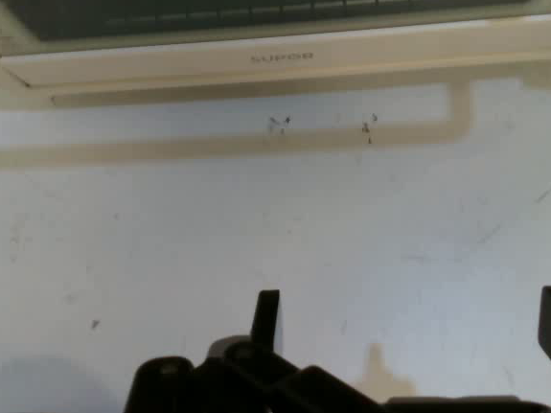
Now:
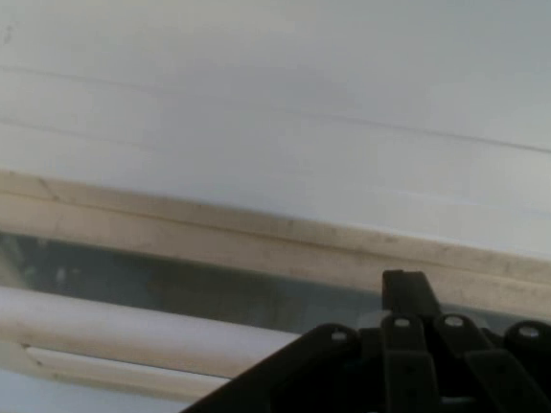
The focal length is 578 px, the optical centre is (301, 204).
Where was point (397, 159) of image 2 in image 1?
out of view
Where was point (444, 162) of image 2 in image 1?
out of view
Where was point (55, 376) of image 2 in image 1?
[52, 102]
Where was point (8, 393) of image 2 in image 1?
[14, 128]
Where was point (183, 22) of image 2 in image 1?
out of view
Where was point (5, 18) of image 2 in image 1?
out of view
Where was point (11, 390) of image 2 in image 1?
[17, 125]
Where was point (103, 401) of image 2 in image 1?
[107, 117]
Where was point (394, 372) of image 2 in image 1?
on the gripper
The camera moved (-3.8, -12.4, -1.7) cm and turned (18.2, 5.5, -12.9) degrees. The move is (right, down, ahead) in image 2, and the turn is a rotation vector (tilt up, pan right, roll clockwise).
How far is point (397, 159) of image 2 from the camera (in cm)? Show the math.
In image 1: out of view, so can't triangulate
Depth ≈ 24.2 cm
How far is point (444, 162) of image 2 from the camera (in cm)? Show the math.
In image 1: out of view, so can't triangulate
Depth ≈ 24.3 cm
